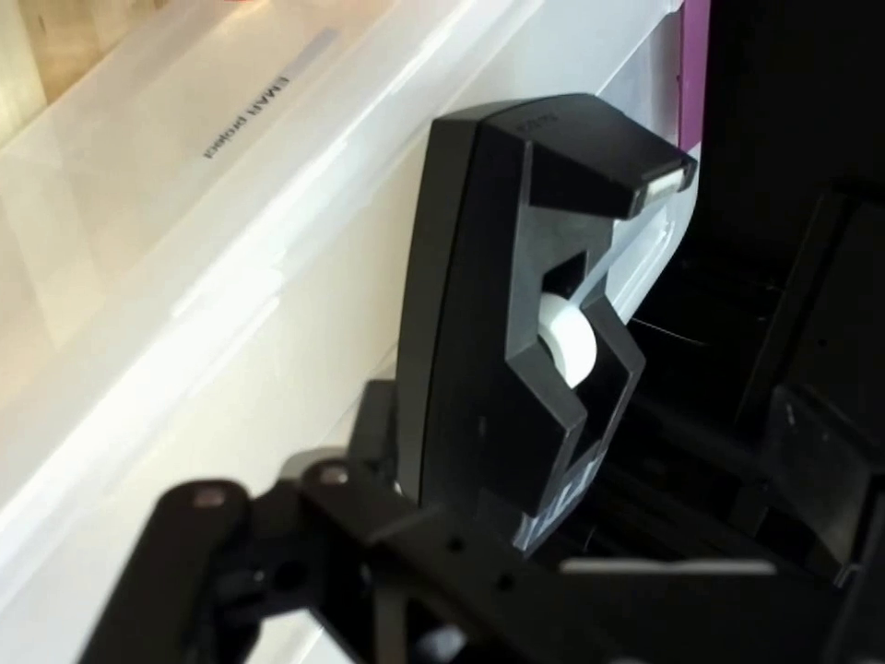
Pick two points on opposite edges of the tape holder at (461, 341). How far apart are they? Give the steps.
Actual span ≈ 8.9 cm
Edge pixels: (406, 282), (637, 347)
Apparent span = √((637 − 406)² + (347 − 282)²) = 240 px
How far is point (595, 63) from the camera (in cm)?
26.8
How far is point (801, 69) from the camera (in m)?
0.607
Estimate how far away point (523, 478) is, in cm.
22.6
